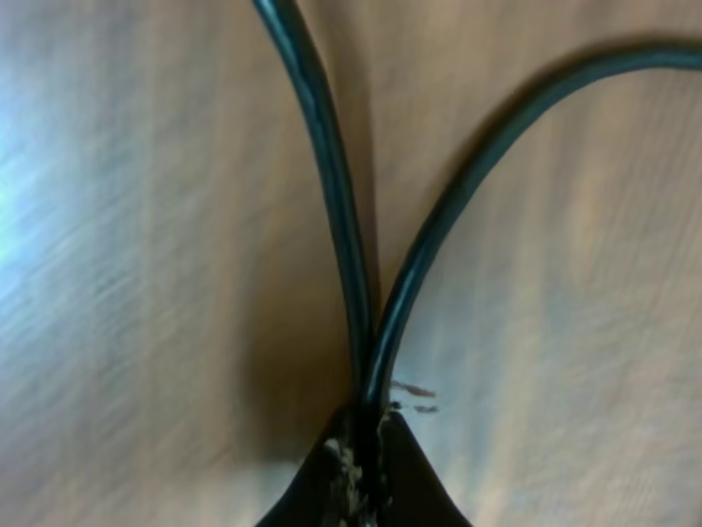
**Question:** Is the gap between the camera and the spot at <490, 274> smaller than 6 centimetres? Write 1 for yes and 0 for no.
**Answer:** 0

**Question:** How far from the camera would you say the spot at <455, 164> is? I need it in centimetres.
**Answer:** Approximately 8.2 centimetres.

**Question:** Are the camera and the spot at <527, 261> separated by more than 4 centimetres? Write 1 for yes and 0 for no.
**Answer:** 1

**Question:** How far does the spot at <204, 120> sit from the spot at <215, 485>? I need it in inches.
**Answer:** It comes to 2.7 inches.

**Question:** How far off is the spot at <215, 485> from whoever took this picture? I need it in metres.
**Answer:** Close to 0.093 metres.

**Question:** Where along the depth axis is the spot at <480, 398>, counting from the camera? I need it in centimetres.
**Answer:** I'd say 10.1 centimetres.

